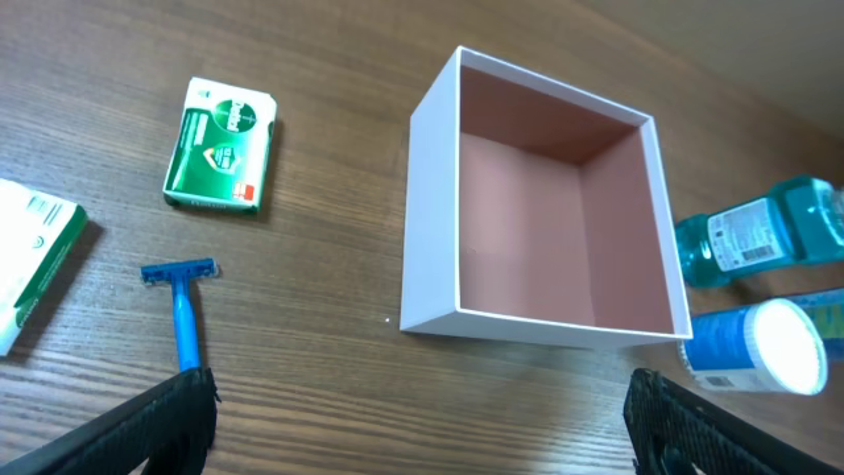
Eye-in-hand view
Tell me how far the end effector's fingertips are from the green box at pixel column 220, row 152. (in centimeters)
about 24.0 centimeters
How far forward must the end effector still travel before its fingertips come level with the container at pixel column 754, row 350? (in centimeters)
about 20.7 centimeters
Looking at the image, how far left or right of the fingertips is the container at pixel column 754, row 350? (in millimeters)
278 millimeters to the right
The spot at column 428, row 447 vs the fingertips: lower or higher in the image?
lower
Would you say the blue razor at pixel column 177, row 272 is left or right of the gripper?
left
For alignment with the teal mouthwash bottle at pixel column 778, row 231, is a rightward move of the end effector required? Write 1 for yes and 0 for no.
1
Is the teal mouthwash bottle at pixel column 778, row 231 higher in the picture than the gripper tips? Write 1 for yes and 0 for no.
1
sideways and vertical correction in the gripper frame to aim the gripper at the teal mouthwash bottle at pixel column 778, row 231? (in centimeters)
31.9 centimeters to the right and 8.9 centimeters down
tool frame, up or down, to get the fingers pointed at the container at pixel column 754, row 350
down
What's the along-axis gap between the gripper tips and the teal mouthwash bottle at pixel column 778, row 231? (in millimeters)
about 273 millimeters
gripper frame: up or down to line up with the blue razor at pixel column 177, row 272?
down
